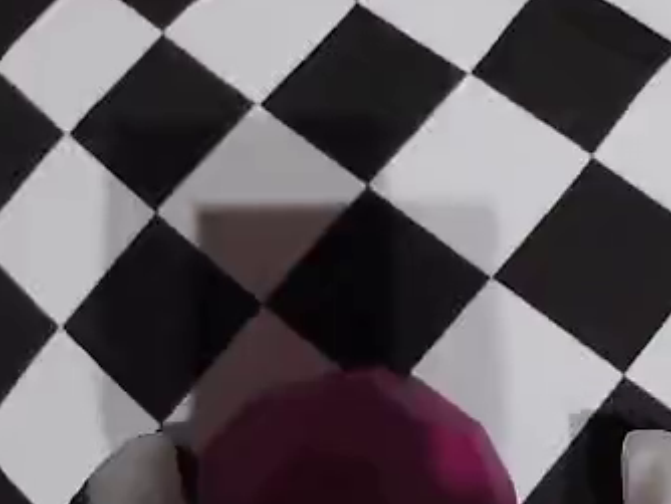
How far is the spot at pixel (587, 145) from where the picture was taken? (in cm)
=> 13.7 cm
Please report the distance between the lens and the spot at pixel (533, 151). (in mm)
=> 138 mm
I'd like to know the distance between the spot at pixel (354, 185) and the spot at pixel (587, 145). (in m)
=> 0.030 m
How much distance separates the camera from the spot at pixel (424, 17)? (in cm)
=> 14.8 cm
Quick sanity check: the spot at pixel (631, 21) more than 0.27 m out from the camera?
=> No
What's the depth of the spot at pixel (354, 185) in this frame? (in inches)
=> 5.6 in
